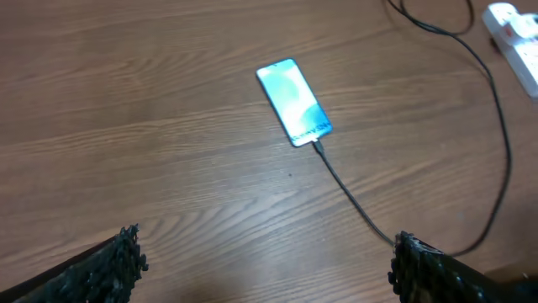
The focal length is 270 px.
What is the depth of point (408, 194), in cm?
44.4
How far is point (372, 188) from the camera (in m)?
0.443
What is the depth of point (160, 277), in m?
0.378
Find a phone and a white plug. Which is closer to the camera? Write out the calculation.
Phone: at (305, 121), depth ≈ 46.2 cm
White plug: at (513, 28), depth ≈ 51.4 cm
Depths: 46.2 < 51.4
Answer: phone
